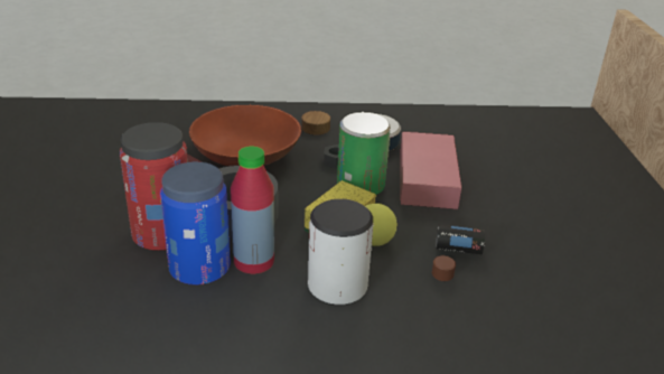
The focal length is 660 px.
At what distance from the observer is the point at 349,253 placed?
2.476 ft

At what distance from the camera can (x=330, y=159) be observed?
1061 millimetres

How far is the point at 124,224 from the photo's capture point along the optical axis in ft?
3.009

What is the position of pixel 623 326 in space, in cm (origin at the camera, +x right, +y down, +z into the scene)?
(34.4, 16.5, 79.2)

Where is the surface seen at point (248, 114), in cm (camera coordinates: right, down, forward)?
(-14.6, -12.5, 114.3)

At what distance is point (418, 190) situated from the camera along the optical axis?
3.187 ft

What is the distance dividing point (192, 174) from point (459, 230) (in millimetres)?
359

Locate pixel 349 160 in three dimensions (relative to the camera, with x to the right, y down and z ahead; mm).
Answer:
(26, -38, 965)

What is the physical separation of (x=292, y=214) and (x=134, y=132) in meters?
0.255

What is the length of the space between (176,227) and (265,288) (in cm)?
13.6

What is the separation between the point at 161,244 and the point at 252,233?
5.40 inches

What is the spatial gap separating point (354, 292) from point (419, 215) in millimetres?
218

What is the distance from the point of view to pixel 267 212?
0.800 metres

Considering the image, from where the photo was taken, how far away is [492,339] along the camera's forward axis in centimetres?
76.4

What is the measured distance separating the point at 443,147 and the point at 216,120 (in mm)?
384

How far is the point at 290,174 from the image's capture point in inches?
41.20

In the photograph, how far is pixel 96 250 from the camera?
86.7 cm

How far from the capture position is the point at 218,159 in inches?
39.69
